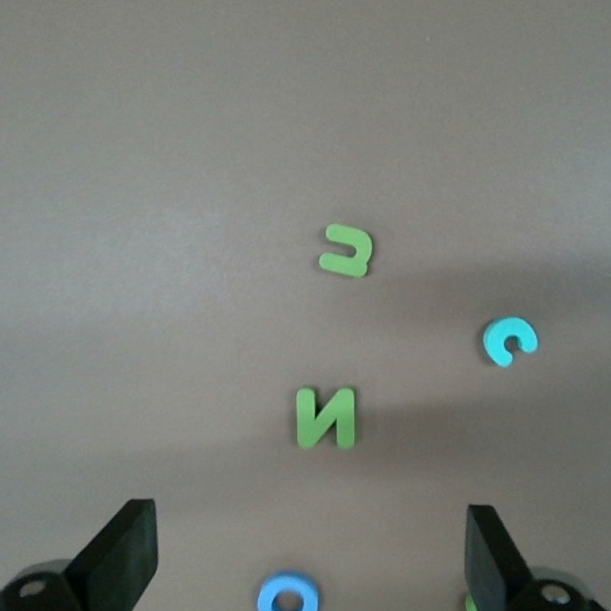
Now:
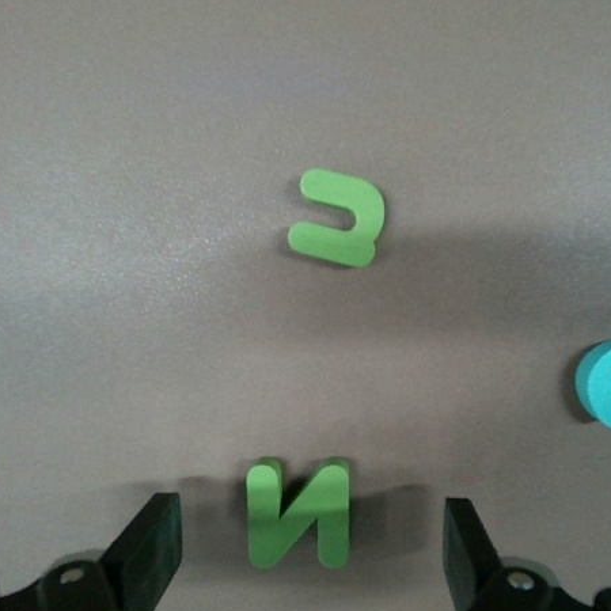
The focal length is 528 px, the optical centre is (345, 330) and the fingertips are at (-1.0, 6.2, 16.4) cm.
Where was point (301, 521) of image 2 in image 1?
[326, 421]
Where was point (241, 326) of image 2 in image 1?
[291, 311]
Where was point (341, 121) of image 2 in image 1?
[347, 197]
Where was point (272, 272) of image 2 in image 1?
[310, 279]
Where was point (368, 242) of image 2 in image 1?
[363, 263]
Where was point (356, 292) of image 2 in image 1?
[357, 290]
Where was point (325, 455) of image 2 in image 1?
[341, 384]
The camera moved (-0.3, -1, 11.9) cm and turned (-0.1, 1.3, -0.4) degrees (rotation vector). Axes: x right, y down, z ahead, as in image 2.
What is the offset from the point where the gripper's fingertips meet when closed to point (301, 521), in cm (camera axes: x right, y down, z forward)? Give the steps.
Match in image 1: (326, 421)
Lens distortion: small
Corrected for the turn = (326, 421) rotated by (0.1, -1.3, 0.4) degrees = (313, 420)
Shift in y = 420 - 521 = -101 px
Pixels from centre = 420 - 330 = 90 px
Depth = (focal length · move down - pixels from centre · move ahead) / shift = (528 · (-1) - 90 · 11.9) / (-101) = (-528 - 1071) / (-101) = -1599 / (-101) = 15.8 cm
Right of the camera = (x - centre x) · depth / focal length = (301 - 345) · 15.8 / 528 = -1.3 cm
Down from the camera = (y - centre y) · depth / focal length = (521 - 330) · 15.8 / 528 = 5.7 cm
From the fingertips = (right, down, depth) - fingertips = (-1.3, 5.7, 15.8) - (-1.0, 6.2, 16.4) = (-0.3, -0.5, -0.6) cm
Between the fingers? yes
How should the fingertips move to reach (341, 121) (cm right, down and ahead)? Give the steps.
Match in image 1: (347, 197)
Lens distortion: small
Corrected for the turn = (347, 197) rotated by (0.1, -1.3, 0.4) degrees = (336, 196)
Shift in y = 196 - 121 = 75 px
Pixels from centre = 196 - 330 = -134 px
Depth = (focal length · move down - pixels from centre · move ahead) / shift = (528 · (-1) - (-134) · 11.9) / 75 = (-528 - (-1594.6)) / 75 = 1066.6 / 75 = 14.2 cm
Right of the camera = (x - centre x) · depth / focal length = (341 - 345) · 14.2 / 528 = -0.1 cm
Down from the camera = (y - centre y) · depth / focal length = (121 - 330) · 14.2 / 528 = -5.6 cm
From the fingertips = (right, down, depth) - fingertips = (-0.1, -5.6, 14.2) - (-1.0, 6.2, 16.4) = (0.9, -11.8, -2.2) cm
Between the fingers? no
